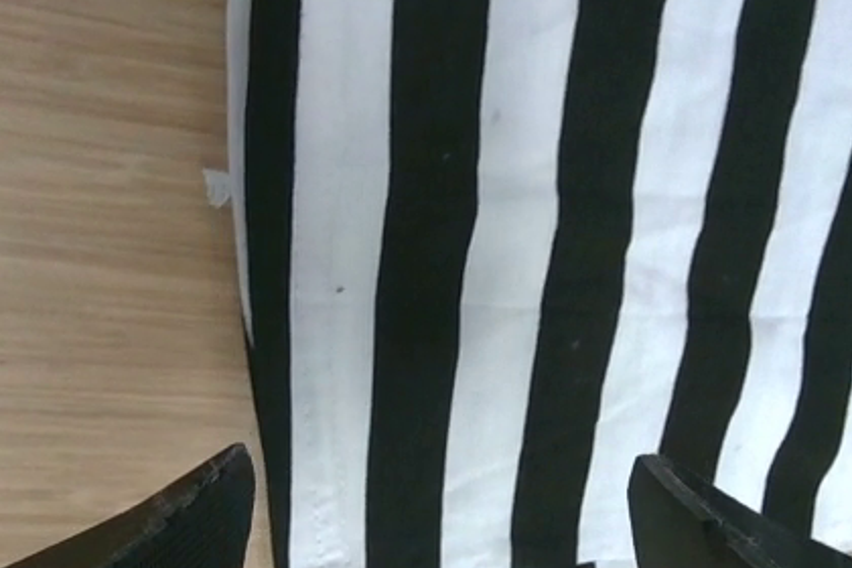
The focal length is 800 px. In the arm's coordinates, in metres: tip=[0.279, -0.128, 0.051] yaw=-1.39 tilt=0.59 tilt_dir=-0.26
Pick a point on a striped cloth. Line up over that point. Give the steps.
Striped cloth: pixel (713, 173)
Going straight down, the gripper lands at: (402, 397)
Gap right in the picture ≈ 0.074 m
Gap up in the picture ≈ 0.048 m
Picture right, in the arm's axes = (cos(yaw), sin(yaw)) = (cos(-1.39), sin(-1.39)) = (0.180, -0.984)
Picture up, in the arm's axes = (-sin(yaw), cos(yaw)) = (0.984, 0.180)
Move = gap right · picture right + gap up · picture up = 0.074 · (0.180, -0.984) + 0.048 · (0.984, 0.180) = (0.061, -0.064) m
New position = tip + move = (0.279, -0.128) + (0.061, -0.064) = (0.340, -0.192) m
Distance to move = √(0.061² + (-0.064)²) = 0.088 m
Lined up to begin with (within 0.02 m)? 0.088 ≥ 0.02, so no
